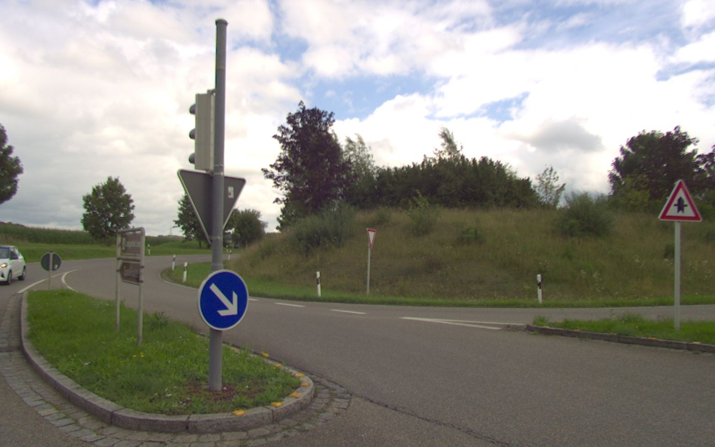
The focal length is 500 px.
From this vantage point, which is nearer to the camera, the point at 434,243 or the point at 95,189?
the point at 434,243

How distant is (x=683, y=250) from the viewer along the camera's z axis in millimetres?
28234

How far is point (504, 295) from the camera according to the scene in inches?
841

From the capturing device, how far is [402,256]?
24566mm

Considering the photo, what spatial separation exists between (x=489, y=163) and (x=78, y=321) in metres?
33.1

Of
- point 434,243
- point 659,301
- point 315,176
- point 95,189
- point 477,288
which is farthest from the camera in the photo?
point 95,189

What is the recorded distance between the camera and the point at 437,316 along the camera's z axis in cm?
1371

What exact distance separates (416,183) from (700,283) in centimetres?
1819

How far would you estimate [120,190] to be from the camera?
56552 mm

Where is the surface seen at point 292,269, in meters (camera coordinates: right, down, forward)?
(-3.46, 2.37, 26.23)

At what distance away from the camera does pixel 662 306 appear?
17511 mm

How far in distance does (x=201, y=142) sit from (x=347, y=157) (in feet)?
122

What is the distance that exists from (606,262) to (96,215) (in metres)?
53.4

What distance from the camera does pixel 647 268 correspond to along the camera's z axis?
24.5 m

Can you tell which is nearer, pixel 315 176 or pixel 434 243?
pixel 434 243

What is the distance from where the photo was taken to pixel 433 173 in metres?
39.0

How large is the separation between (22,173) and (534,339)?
44.9 meters

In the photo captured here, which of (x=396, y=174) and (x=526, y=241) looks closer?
(x=526, y=241)

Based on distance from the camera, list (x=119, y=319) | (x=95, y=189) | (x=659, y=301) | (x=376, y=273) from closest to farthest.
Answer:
1. (x=119, y=319)
2. (x=659, y=301)
3. (x=376, y=273)
4. (x=95, y=189)

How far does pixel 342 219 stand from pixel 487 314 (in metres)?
17.5

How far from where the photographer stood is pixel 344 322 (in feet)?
38.7

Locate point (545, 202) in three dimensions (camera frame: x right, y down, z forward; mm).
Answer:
(13455, -1426, 37273)

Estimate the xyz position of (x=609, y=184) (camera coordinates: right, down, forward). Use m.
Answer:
(23.94, -3.58, 49.96)
